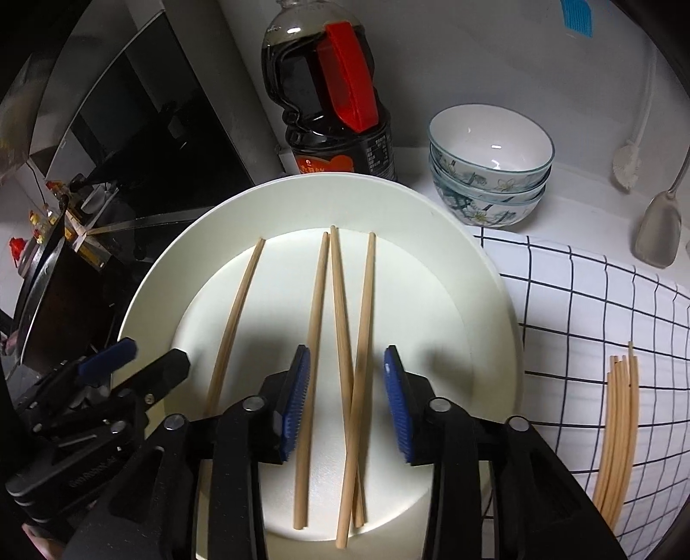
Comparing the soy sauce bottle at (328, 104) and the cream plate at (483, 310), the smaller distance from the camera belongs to the cream plate.
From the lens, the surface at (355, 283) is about 8.1 inches away.
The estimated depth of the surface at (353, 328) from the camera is 7.4 inches.
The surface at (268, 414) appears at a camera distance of 2.9 inches.
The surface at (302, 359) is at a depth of 4.1 inches.
